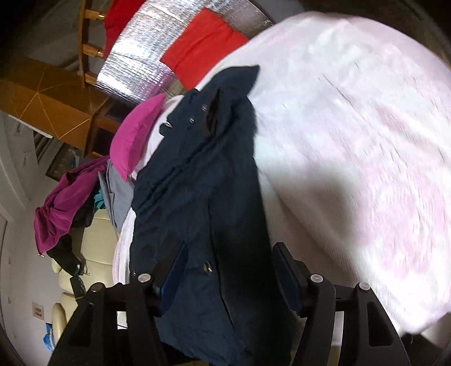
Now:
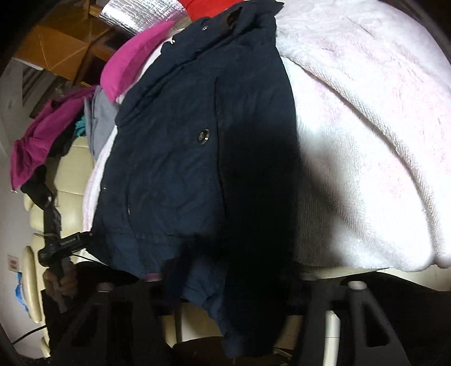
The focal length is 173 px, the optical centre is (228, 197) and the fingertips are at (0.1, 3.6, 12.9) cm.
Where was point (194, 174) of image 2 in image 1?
[205, 296]
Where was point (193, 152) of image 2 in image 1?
[202, 278]
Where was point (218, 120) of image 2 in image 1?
[216, 253]
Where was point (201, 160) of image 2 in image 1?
[208, 287]
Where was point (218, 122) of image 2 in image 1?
[216, 256]
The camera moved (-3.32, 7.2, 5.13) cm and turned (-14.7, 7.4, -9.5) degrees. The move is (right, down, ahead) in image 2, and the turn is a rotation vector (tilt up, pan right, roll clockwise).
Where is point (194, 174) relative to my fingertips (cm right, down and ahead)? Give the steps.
Same point in image 1: (205, 296)
Lens distortion: too large to triangulate
Depth by eye ≈ 13.2 cm
Right of the camera = (x - centre x) × depth / focal length = (194 - 228) × 13.2 / 173 = -2.6 cm
Down from the camera = (y - centre y) × depth / focal length = (174 - 197) × 13.2 / 173 = -1.8 cm
Offset = (right, down, depth) - fingertips = (-2.6, -1.8, 13.2) - (0.1, 3.6, 12.9) = (-2.7, -5.4, 0.3) cm
Between the fingers? no
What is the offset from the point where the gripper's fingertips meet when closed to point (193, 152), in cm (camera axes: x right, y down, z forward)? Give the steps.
Same point in image 1: (202, 278)
Lens distortion: too large to triangulate
Depth by eye ≈ 13.9 cm
Right of the camera = (x - centre x) × depth / focal length = (193 - 228) × 13.9 / 173 = -2.8 cm
Down from the camera = (y - centre y) × depth / focal length = (152 - 197) × 13.9 / 173 = -3.6 cm
Offset = (right, down, depth) - fingertips = (-2.8, -3.6, 13.9) - (0.1, 3.6, 12.9) = (-2.9, -7.2, 1.0) cm
Between the fingers? no
